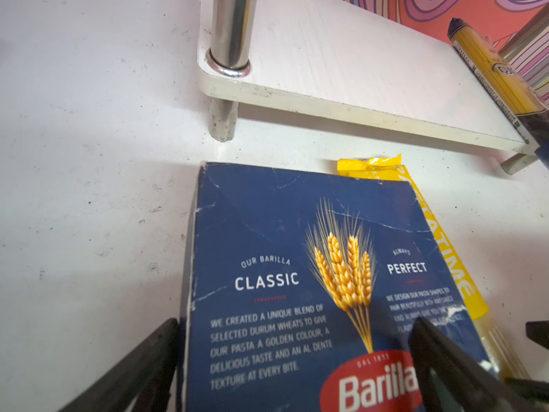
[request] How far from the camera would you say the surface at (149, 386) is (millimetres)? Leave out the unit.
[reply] 84
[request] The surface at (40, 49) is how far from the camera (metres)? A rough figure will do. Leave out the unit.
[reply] 0.21
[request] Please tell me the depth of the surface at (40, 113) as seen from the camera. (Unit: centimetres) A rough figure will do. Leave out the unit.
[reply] 18
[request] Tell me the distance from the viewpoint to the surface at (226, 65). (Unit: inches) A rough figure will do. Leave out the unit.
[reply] 6
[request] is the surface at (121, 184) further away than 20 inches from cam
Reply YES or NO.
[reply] NO.
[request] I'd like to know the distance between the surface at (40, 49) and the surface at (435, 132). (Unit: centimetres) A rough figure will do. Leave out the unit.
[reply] 36
